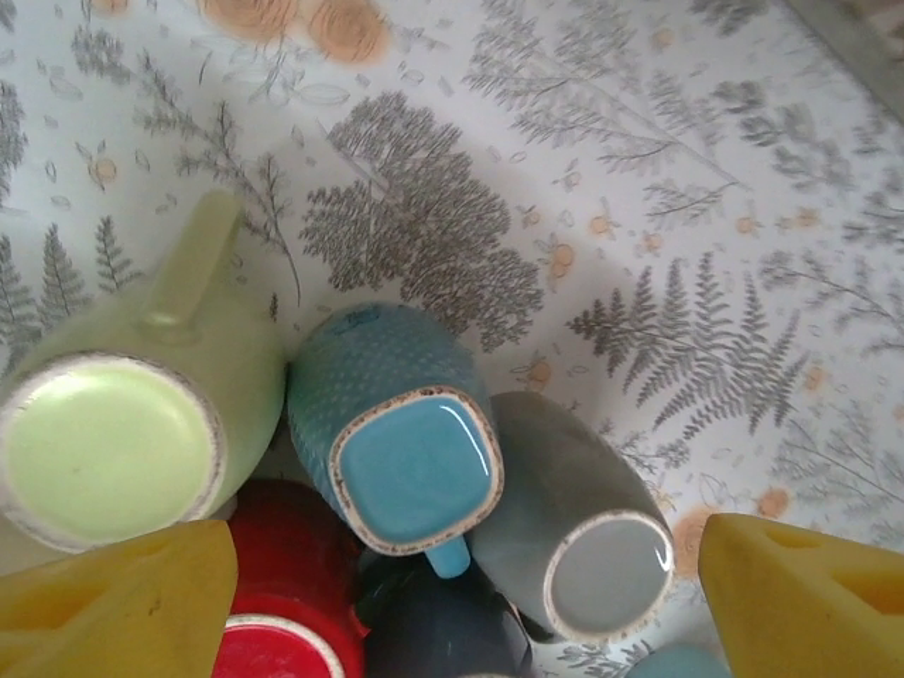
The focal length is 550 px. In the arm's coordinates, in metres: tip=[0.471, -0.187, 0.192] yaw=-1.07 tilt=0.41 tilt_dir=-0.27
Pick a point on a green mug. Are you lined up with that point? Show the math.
Green mug: at (115, 439)
Going straight down, the gripper lands at: (395, 422)
Error right in the picture: about -0.073 m
Error up in the picture: about 0.001 m
Picture right, in the arm's axes = (cos(yaw), sin(yaw)) = (cos(-1.07), sin(-1.07)) = (0.480, -0.877)
Picture up, in the arm's axes = (-sin(yaw), cos(yaw)) = (0.877, 0.480)
Move = error right * picture right + error up * picture up = -0.073 * (0.480, -0.877) + 0.001 * (0.877, 0.480) = (-0.034, 0.065) m
Target = tip + move = (0.471, -0.187) + (-0.034, 0.065) = (0.437, -0.122) m
Length of the move = sqrt((-0.034)^2 + 0.065^2) = 0.073 m
Lined up (within 0.02 m)? 0.073 >= 0.02, so no
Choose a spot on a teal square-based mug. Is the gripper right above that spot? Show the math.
Teal square-based mug: at (417, 468)
Going straight down, the gripper lands at: (395, 422)
Error right in the picture: about 0.007 m
Error up in the picture: about -0.015 m
Picture right, in the arm's axes = (cos(yaw), sin(yaw)) = (cos(-1.07), sin(-1.07)) = (0.480, -0.877)
Picture up, in the arm's axes = (-sin(yaw), cos(yaw)) = (0.877, 0.480)
Move = error right * picture right + error up * picture up = 0.007 * (0.480, -0.877) + (-0.015) * (0.877, 0.480) = (-0.010, -0.013) m
Target = tip + move = (0.471, -0.187) + (-0.010, -0.013) = (0.461, -0.200) m
Length of the move = sqrt((-0.010)^2 + (-0.013)^2) = 0.016 m
Lined up (within 0.02 m)? 0.016 < 0.02, so yes
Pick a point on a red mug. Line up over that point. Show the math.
Red mug: at (276, 622)
Going straight down, the gripper lands at: (395, 422)
Error right in the picture: about -0.039 m
Error up in the picture: about -0.071 m
Picture right, in the arm's axes = (cos(yaw), sin(yaw)) = (cos(-1.07), sin(-1.07)) = (0.480, -0.877)
Picture up, in the arm's axes = (-sin(yaw), cos(yaw)) = (0.877, 0.480)
Move = error right * picture right + error up * picture up = -0.039 * (0.480, -0.877) + (-0.071) * (0.877, 0.480) = (-0.081, 0.000) m
Target = tip + move = (0.471, -0.187) + (-0.081, 0.000) = (0.390, -0.187) m
Length of the move = sqrt((-0.081)^2 + 0.000^2) = 0.081 m
Lined up already (within 0.02 m)? 0.081 >= 0.02, so no
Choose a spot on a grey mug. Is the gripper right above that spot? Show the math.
Grey mug: at (601, 558)
Going straight down, the gripper lands at: (395, 422)
Error right in the picture: about 0.070 m
Error up in the picture: about -0.056 m
Picture right, in the arm's axes = (cos(yaw), sin(yaw)) = (cos(-1.07), sin(-1.07)) = (0.480, -0.877)
Picture up, in the arm's axes = (-sin(yaw), cos(yaw)) = (0.877, 0.480)
Move = error right * picture right + error up * picture up = 0.070 * (0.480, -0.877) + (-0.056) * (0.877, 0.480) = (-0.016, -0.088) m
Target = tip + move = (0.471, -0.187) + (-0.016, -0.088) = (0.455, -0.275) m
Length of the move = sqrt((-0.016)^2 + (-0.088)^2) = 0.089 m
Lined up (within 0.02 m)? 0.089 >= 0.02, so no
